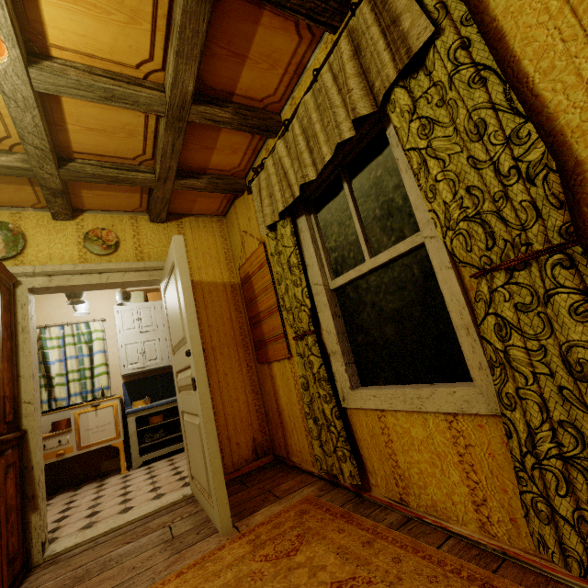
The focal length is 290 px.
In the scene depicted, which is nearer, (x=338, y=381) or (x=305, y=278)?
(x=338, y=381)

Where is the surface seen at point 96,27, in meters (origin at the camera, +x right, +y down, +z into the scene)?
(-1.05, -1.42, 1.56)

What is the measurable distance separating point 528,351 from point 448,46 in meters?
1.15

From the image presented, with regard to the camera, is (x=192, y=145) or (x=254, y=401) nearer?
(x=192, y=145)

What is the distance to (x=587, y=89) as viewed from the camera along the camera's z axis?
0.90 metres

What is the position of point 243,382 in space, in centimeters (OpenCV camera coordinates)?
(-55, 98, 326)

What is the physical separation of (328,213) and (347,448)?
5.32ft

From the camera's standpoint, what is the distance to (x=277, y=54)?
1931 millimetres

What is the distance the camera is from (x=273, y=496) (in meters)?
2.32

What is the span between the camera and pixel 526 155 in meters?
0.95

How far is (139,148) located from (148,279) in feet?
4.13

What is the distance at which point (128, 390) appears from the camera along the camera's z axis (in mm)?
4922

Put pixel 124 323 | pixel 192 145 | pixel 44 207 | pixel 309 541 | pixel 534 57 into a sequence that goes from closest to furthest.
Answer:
pixel 534 57 < pixel 309 541 < pixel 192 145 < pixel 44 207 < pixel 124 323

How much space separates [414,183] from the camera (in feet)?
4.62

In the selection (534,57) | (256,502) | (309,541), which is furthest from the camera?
(256,502)

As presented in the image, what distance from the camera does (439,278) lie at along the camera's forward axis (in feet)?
4.48

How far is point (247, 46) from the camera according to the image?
6.03 ft

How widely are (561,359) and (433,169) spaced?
32.2 inches

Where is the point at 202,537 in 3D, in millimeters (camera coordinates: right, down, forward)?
(-611, 1631, 1966)

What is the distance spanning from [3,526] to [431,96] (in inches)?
130

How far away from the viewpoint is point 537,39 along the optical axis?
990mm

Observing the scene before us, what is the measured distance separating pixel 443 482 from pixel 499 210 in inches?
51.1
